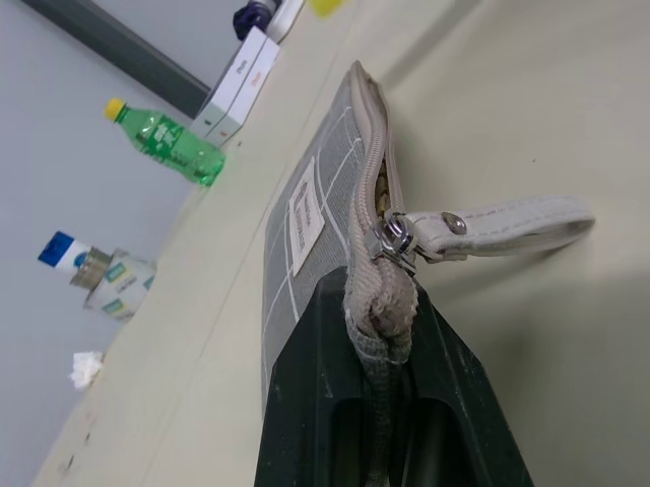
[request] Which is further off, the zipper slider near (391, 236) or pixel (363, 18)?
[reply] pixel (363, 18)
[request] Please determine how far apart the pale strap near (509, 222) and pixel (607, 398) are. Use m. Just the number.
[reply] 0.042
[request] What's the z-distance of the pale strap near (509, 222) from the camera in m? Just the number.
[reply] 0.094
